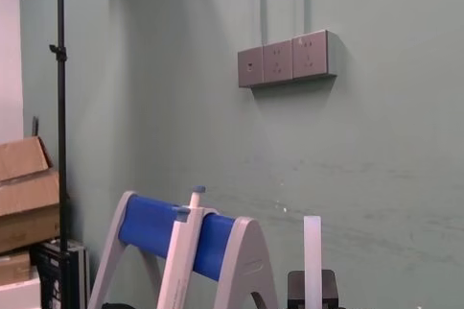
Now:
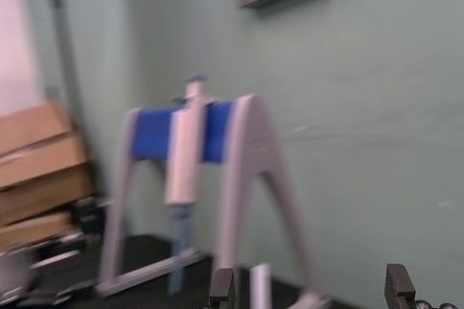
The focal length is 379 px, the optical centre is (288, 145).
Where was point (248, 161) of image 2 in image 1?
[241, 284]
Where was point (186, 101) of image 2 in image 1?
[185, 213]
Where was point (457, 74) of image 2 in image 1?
[441, 188]
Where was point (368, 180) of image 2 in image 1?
[349, 273]
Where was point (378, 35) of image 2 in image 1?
[369, 138]
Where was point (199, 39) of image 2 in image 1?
[197, 106]
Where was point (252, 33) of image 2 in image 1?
[250, 110]
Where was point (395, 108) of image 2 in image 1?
[380, 209]
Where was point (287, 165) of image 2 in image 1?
[270, 243]
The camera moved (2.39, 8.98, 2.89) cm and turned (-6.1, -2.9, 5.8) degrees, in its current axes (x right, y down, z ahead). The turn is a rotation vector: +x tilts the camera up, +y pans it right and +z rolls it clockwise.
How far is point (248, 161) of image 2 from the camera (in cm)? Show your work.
In image 1: (241, 284)
Lens distortion: small
With the camera's turn undone = (241, 284) rotated by (6.1, 2.9, -5.8) degrees = (273, 242)
Disparity in y = 242 - 161 = 81 px
Pixels from centre = 242 - 145 = 97 px
Depth = (focal length * move down - pixels from centre * move ahead) / disparity = (379 * 8.98 - 97 * 2.89) / 81 = (3403.42 - 280.33) / 81 = 3123.09 / 81 = 38.6 cm
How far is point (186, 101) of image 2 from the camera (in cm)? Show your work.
In image 1: (185, 213)
Lens distortion: small
With the camera's turn undone = (185, 213) rotated by (6.1, 2.9, -5.8) degrees = (212, 180)
Disparity in y = 180 - 101 = 79 px
Pixels from centre = 180 - 145 = 35 px
Depth = (focal length * move down - pixels from centre * move ahead) / disparity = (379 * 8.98 - 35 * 2.89) / 79 = (3403.42 - 101.15) / 79 = 3302.27 / 79 = 41.8 cm
